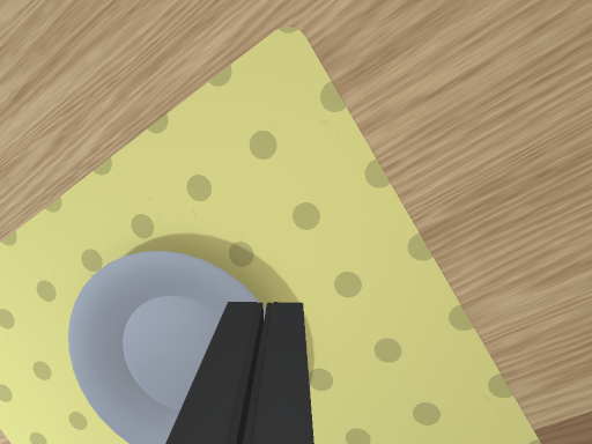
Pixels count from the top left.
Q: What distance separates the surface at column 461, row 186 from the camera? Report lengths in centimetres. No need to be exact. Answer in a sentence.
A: The depth of the surface at column 461, row 186 is 20 cm.
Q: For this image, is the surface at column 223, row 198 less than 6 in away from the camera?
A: Nope.
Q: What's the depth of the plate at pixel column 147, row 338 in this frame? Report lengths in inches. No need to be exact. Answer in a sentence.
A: Seen from the camera, the plate at pixel column 147, row 338 lies at a depth of 10 in.
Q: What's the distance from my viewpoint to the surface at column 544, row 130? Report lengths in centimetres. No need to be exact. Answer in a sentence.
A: The estimated depth of the surface at column 544, row 130 from the camera is 19 cm.
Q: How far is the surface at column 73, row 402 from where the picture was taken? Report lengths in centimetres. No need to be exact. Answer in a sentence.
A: From the viewpoint of this photo, the surface at column 73, row 402 is 29 cm away.
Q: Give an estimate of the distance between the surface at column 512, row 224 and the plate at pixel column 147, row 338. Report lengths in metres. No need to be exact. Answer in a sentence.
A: The Euclidean distance from the surface at column 512, row 224 to the plate at pixel column 147, row 338 measures 0.28 m.
